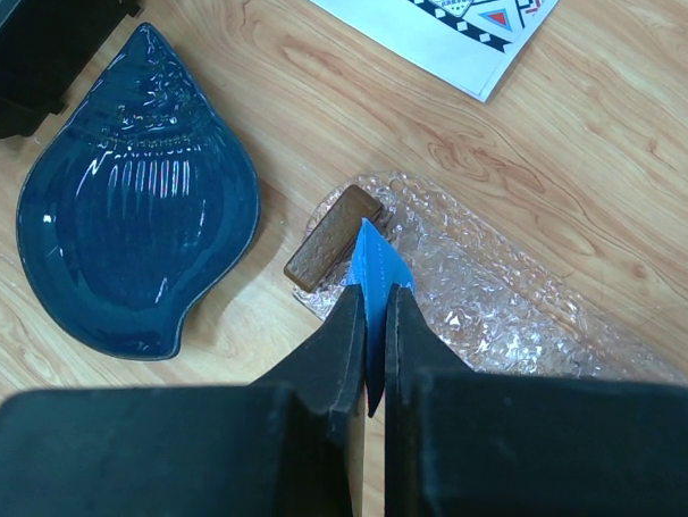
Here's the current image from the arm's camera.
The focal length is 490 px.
- To pick up the dark blue leaf-shaped dish, how wide is it across? A rough figure will do. Say it as you would aloud.
- Fifteen centimetres
- Range to the dark blue leaf-shaped dish? A rough figure will do. Say it as you would aloud.
- Thirty-two centimetres
